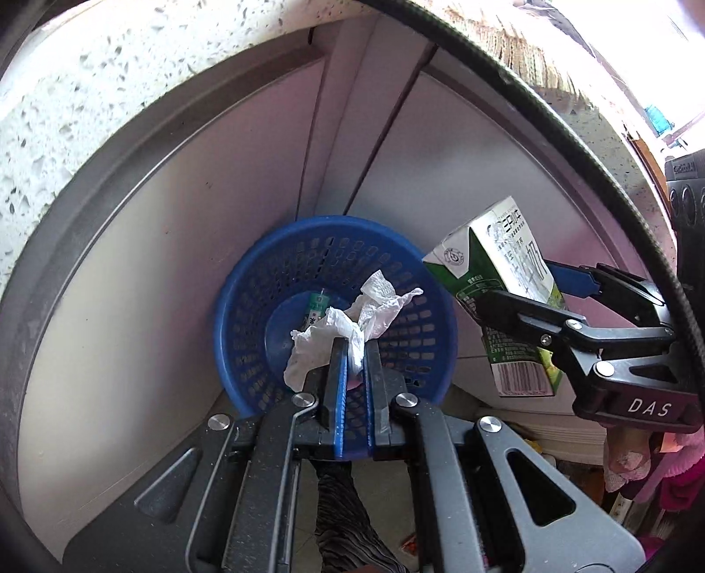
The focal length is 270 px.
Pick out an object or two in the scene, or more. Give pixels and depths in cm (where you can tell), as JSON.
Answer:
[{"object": "crumpled white tissue", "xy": [352, 322]}, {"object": "speckled countertop", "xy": [88, 88]}, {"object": "blue perforated basket", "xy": [264, 282]}, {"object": "green-and-white milk carton", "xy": [506, 282], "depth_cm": 10.9}, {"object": "small green-and-white wrapper", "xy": [316, 309], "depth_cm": 44.8}]

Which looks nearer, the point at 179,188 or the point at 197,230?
the point at 179,188

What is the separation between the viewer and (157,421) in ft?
0.735

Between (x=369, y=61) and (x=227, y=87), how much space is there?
13.4cm

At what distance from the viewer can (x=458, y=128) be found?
0.582 feet

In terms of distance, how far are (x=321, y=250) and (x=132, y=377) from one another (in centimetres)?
25.4

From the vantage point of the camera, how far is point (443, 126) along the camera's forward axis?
0.184 m

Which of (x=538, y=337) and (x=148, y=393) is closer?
(x=538, y=337)

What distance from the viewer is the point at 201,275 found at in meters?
0.184

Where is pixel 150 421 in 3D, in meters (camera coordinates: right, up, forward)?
(-0.225, -0.158, 0.207)

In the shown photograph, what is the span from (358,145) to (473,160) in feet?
0.381

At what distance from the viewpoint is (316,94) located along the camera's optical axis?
0.158 meters

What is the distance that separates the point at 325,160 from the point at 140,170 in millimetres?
229

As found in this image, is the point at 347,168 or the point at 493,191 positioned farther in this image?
the point at 347,168

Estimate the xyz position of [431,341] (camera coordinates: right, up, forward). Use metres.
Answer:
(0.095, -0.076, 0.318)

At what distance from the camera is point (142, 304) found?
0.408 feet

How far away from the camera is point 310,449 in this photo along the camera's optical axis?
0.063 meters

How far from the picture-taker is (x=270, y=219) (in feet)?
0.835
